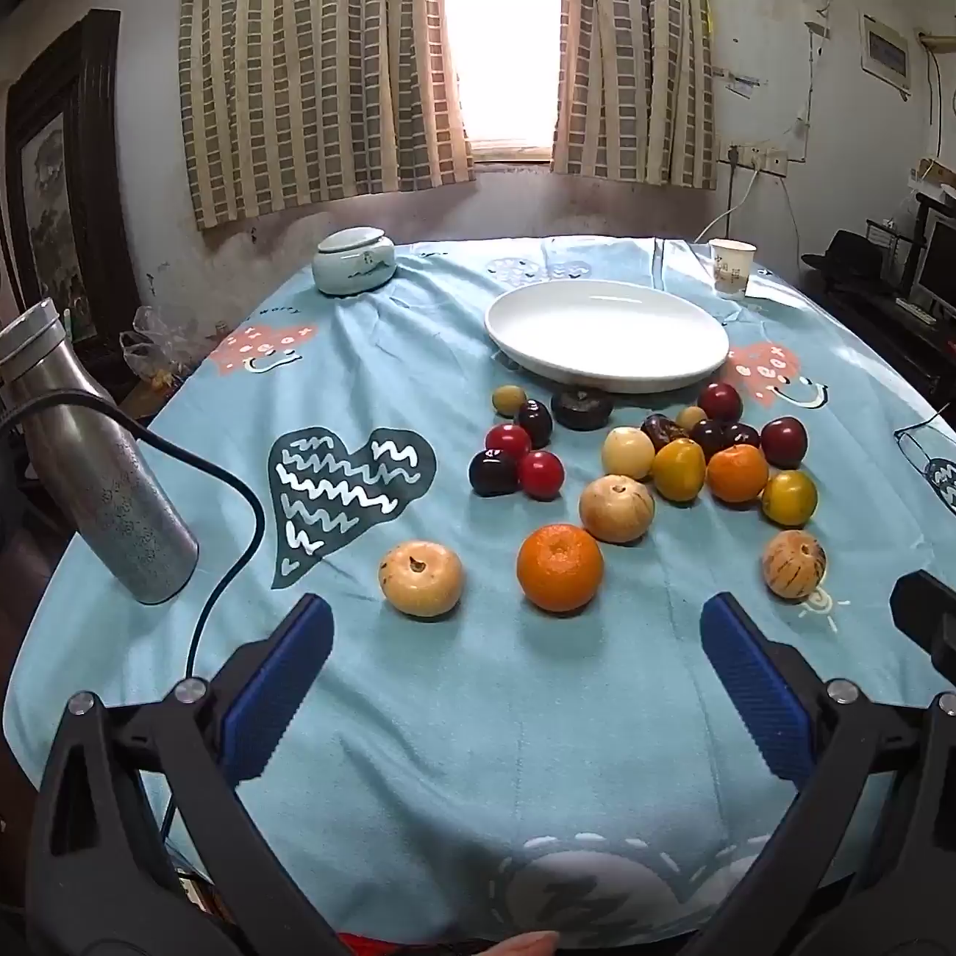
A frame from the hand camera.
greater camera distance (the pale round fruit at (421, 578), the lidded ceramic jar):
the lidded ceramic jar
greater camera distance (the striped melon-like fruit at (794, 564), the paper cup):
the paper cup
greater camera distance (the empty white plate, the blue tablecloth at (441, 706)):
the empty white plate
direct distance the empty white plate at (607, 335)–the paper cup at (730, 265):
27.2 cm
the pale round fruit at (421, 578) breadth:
4.6 cm
